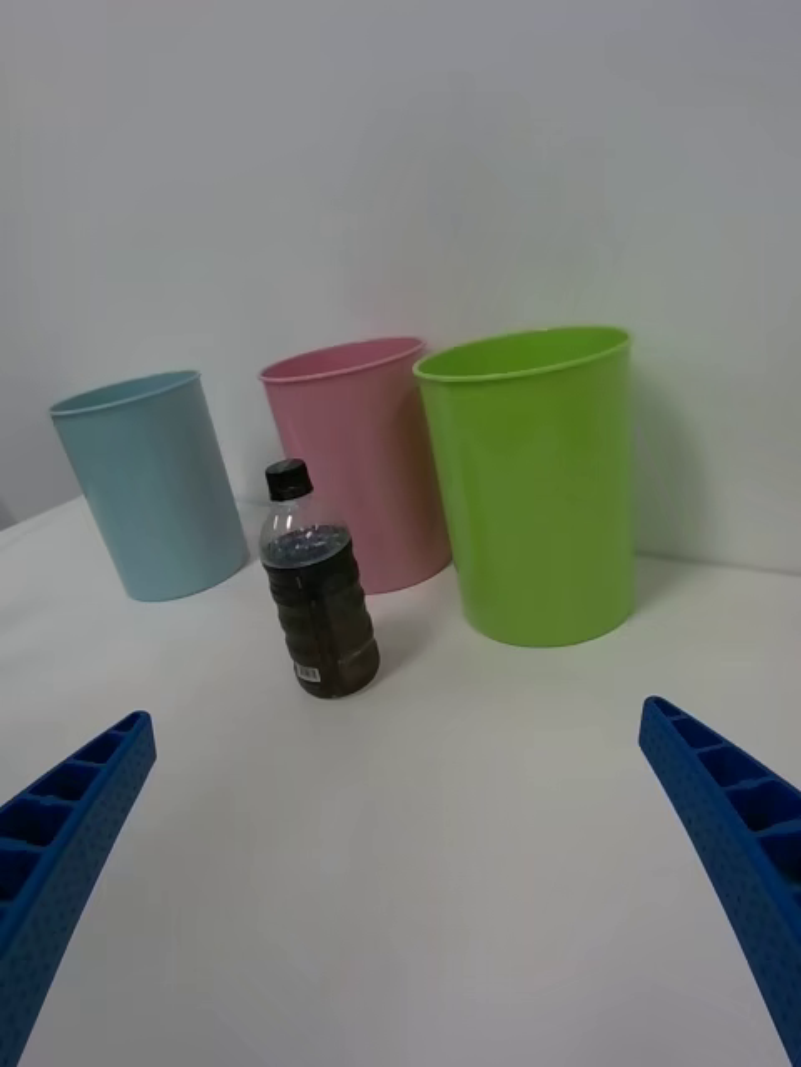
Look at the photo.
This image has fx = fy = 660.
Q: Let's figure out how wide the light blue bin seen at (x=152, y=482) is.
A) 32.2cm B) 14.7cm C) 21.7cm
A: B
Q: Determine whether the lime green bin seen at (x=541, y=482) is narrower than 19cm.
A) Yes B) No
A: A
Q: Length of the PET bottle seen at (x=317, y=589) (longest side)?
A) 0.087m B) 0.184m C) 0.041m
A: B
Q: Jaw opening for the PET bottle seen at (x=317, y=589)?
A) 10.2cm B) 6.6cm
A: B
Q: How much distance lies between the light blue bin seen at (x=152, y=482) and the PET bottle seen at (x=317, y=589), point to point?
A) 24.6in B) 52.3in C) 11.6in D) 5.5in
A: C
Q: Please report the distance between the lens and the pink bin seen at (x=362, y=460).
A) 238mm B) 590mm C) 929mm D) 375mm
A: B
